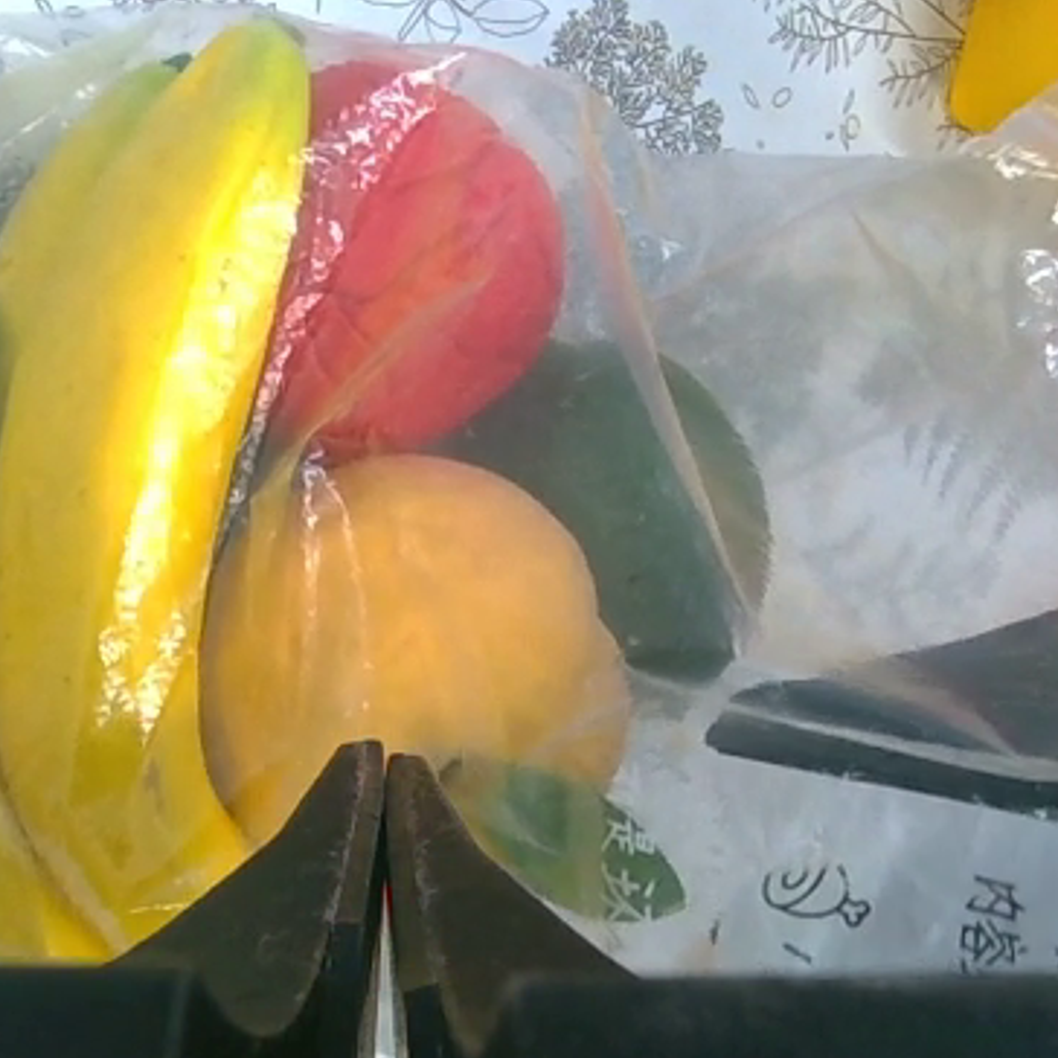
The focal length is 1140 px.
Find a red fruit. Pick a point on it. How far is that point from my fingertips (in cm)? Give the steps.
Where the fingertips would meet: pixel (382, 779), depth ~ 14.9 cm
Red fruit: pixel (425, 274), depth ~ 18.7 cm
Ahead = object depth - fingertip depth = 18.7 - 14.9 = 3.8 cm
Right of the fingertips ~ 0.7 cm
Down from the fingertips ~ -7.8 cm
Distance = sqrt(ahead**2 + right**2 + down**2) = sqrt(3.8**2 + 0.7**2 + (-7.8)**2) = 8.7 cm
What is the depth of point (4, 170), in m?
0.200
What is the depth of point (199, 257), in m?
0.156
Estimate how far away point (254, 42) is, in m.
0.165
